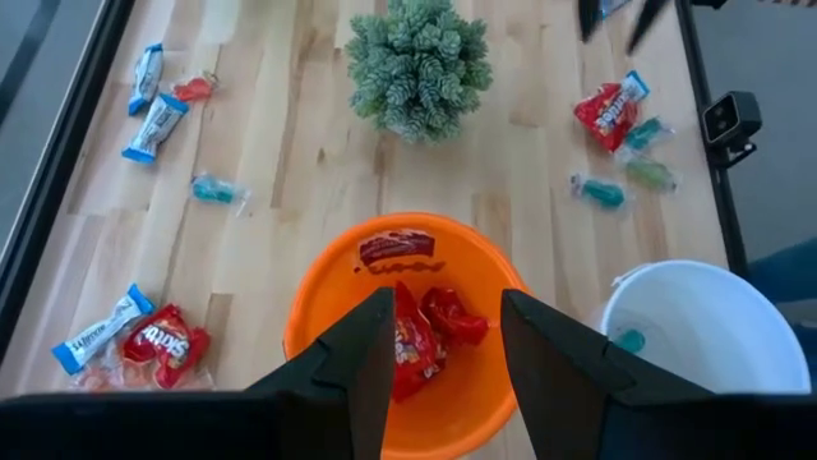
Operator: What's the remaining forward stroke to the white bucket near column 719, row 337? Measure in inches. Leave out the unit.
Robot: 7.9
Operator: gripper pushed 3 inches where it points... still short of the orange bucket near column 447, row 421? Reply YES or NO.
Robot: YES
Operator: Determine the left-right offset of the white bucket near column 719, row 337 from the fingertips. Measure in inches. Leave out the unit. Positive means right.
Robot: 9.9
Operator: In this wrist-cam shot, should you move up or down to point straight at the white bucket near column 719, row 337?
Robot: down
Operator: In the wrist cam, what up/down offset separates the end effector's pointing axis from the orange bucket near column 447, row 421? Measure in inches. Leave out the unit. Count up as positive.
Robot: -6.8
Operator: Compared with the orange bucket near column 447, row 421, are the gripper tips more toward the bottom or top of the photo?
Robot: top
